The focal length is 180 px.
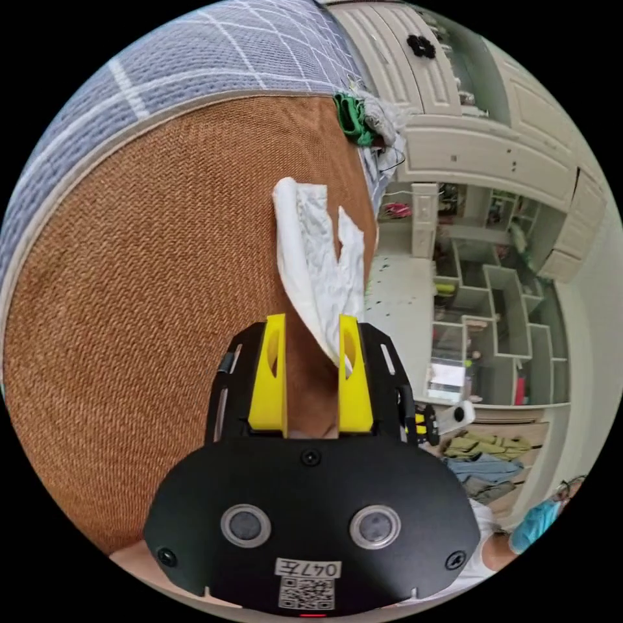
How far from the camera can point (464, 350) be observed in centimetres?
142.9

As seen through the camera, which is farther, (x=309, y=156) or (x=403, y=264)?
(x=403, y=264)

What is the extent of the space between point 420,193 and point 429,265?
965 mm

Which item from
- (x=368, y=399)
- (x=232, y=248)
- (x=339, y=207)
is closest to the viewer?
(x=368, y=399)

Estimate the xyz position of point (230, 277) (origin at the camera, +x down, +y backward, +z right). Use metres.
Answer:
(-0.042, -0.179, -0.089)

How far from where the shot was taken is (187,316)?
0.141 metres

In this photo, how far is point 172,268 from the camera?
0.401ft

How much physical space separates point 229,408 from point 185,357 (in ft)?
0.367

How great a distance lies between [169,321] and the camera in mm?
125

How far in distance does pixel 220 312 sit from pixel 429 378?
1.904 meters

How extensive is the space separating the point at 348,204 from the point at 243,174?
441 millimetres

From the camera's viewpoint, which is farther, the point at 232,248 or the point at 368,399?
the point at 232,248

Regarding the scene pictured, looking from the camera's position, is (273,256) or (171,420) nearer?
(171,420)

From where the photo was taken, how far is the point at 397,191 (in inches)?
53.14

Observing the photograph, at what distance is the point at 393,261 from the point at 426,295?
2.081 ft

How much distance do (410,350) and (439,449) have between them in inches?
40.16

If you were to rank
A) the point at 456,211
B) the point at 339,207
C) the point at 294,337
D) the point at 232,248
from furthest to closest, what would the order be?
the point at 456,211 > the point at 339,207 > the point at 294,337 > the point at 232,248

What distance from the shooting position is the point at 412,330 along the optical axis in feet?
5.560

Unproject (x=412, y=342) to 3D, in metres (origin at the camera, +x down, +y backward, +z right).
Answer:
(0.253, -1.641, 0.977)

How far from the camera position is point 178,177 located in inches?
4.01

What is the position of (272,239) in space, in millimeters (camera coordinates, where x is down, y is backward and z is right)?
(-106, -230, -56)

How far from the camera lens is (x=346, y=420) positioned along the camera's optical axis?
6.4cm

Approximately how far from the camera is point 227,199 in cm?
15.5
